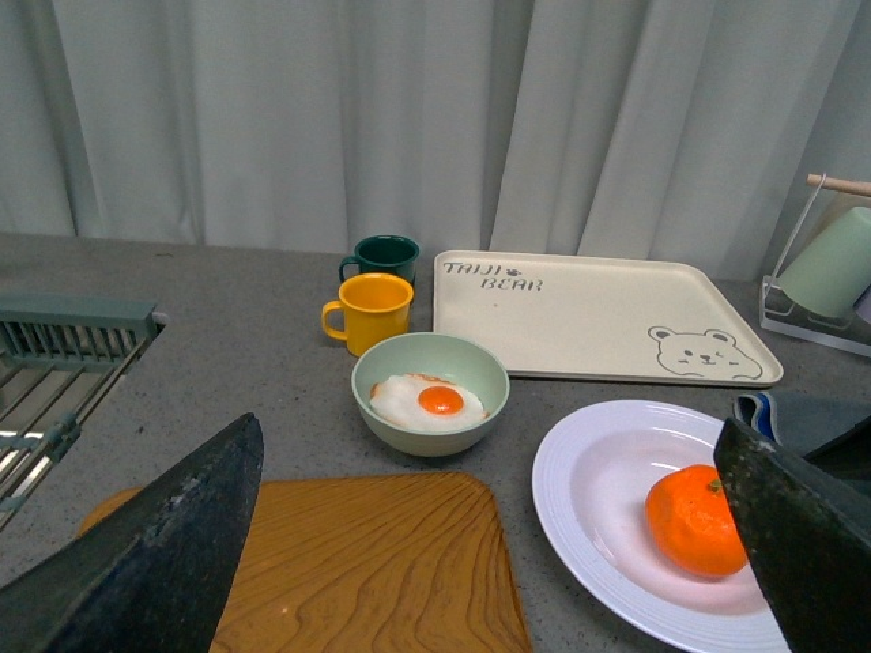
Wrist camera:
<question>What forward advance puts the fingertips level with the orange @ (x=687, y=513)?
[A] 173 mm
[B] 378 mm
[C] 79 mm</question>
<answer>[A] 173 mm</answer>
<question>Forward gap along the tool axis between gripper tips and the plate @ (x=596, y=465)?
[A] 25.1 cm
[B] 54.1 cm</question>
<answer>[A] 25.1 cm</answer>
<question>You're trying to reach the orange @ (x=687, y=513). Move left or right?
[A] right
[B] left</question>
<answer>[A] right</answer>
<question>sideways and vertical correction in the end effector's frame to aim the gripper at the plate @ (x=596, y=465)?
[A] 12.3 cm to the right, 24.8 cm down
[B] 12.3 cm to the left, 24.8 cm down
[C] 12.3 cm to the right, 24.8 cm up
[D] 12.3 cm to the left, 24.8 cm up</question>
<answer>[A] 12.3 cm to the right, 24.8 cm down</answer>
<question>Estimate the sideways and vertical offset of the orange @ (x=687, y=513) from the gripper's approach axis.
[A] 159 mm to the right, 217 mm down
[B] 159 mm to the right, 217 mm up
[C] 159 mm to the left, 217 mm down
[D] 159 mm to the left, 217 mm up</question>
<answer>[A] 159 mm to the right, 217 mm down</answer>
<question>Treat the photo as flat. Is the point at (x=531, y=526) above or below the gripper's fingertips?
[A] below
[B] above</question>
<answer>[A] below</answer>
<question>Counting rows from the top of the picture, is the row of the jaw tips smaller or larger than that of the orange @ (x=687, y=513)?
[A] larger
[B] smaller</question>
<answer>[B] smaller</answer>
